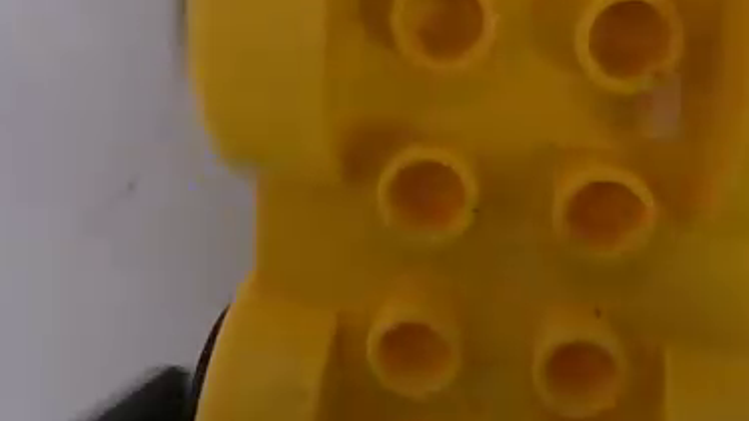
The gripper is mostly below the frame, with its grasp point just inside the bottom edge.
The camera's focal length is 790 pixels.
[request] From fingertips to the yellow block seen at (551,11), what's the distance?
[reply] That's about 2.0 in.
